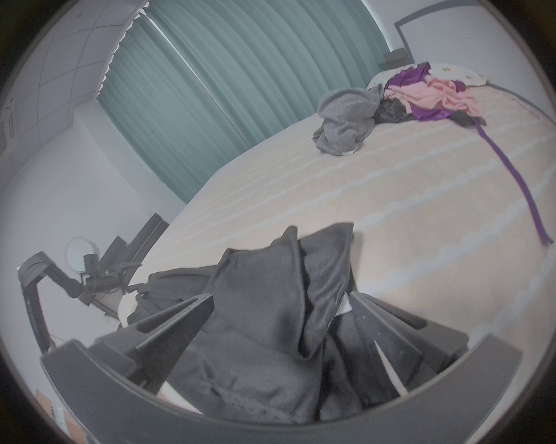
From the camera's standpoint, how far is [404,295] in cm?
9.3

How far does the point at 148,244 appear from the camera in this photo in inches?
67.20

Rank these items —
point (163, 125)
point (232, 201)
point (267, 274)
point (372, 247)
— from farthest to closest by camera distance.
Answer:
point (163, 125), point (232, 201), point (267, 274), point (372, 247)

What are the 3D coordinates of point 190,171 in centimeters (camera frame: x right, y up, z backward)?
(-124.6, 72.3, -191.6)

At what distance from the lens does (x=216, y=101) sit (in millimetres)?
1220

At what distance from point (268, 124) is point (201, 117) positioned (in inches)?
30.87

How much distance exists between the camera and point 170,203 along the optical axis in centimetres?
216.7

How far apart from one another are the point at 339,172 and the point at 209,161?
6.338ft

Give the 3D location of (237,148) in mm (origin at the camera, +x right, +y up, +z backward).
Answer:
(-463, 838, -1589)

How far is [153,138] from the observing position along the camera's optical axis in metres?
1.544

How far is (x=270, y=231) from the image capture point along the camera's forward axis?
0.817 feet

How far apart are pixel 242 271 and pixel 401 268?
185 mm

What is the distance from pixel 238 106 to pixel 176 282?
1.614 m

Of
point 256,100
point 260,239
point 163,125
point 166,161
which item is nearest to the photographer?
point 260,239

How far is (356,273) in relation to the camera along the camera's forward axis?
0.433 ft

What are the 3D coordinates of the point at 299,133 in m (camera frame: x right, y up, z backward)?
(0.106, 0.421, -0.655)

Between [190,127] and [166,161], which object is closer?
[190,127]

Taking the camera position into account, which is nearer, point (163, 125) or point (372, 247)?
point (372, 247)

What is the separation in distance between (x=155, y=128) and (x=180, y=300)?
2341 millimetres

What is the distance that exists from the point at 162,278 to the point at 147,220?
7.349 ft

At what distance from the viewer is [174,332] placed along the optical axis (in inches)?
2.01

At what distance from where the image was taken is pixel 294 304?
12.3cm

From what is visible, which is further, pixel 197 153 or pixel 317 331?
pixel 197 153
